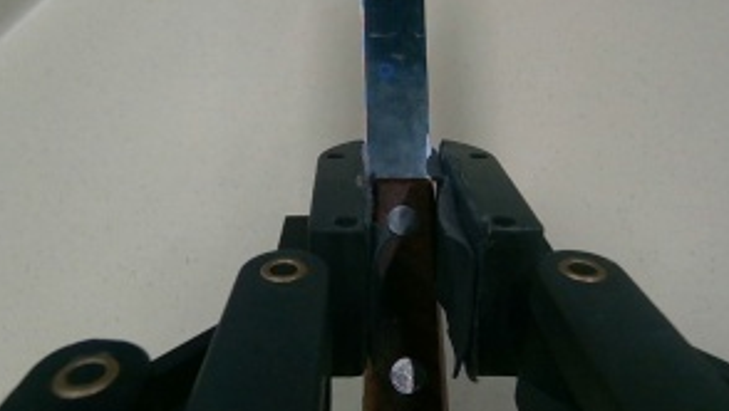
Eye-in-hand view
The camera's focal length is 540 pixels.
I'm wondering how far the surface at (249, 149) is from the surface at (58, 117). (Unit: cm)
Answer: I get 6.2 cm.
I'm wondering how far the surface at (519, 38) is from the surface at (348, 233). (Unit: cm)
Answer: I get 10.8 cm.
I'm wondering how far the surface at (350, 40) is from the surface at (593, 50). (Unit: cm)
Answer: I get 7.2 cm.
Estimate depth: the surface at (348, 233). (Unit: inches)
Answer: It's roughly 3.2 in from the lens.
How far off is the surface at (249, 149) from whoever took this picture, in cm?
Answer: That's 14.8 cm.
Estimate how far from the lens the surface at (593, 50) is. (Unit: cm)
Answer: The depth is 15.6 cm.
